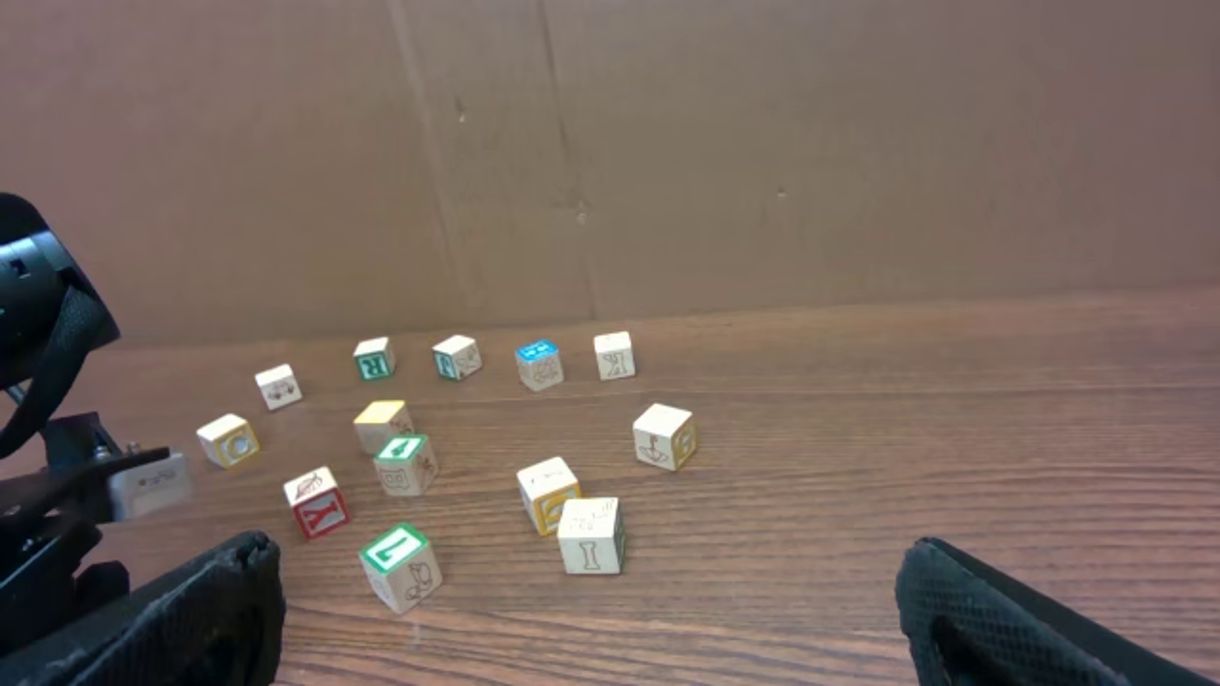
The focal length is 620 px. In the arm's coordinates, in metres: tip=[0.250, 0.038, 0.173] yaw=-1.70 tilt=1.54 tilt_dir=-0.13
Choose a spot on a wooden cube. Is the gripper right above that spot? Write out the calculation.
Wooden cube: pixel (401, 555)
Where the gripper would land: below the picture
Error right in the picture ≈ -0.136 m
Error up in the picture ≈ 0.177 m
Picture right, in the arm's axes = (cos(yaw), sin(yaw)) = (cos(-1.70), sin(-1.70)) = (-0.129, -0.992)
Picture up, in the arm's axes = (-sin(yaw), cos(yaw)) = (0.992, -0.129)
Move = error right × picture right + error up × picture up = -0.136 × (-0.129, -0.992) + 0.177 × (0.992, -0.129) = (0.193, 0.112) m
Target = tip + move = (0.250, 0.038) + (0.193, 0.112) = (0.443, 0.150) m
Distance to move = √(0.193² + 0.112²) = 0.223 m
Lined up (within 0.02 m)? 0.223 ≥ 0.02, so no
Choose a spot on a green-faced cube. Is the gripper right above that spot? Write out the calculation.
Green-faced cube: pixel (405, 464)
Where the gripper would land: below the picture
Error right in the picture ≈ -0.163 m
Error up in the picture ≈ 0.267 m
Picture right, in the arm's axes = (cos(yaw), sin(yaw)) = (cos(-1.70), sin(-1.70)) = (-0.129, -0.992)
Picture up, in the arm's axes = (-sin(yaw), cos(yaw)) = (0.992, -0.129)
Move = error right × picture right + error up × picture up = -0.163 × (-0.129, -0.992) + 0.267 × (0.992, -0.129) = (0.286, 0.127) m
Target = tip + move = (0.250, 0.038) + (0.286, 0.127) = (0.536, 0.165) m
Distance to move = √(0.286² + 0.127²) = 0.313 m
Lined up (within 0.02 m)? 0.313 ≥ 0.02, so no
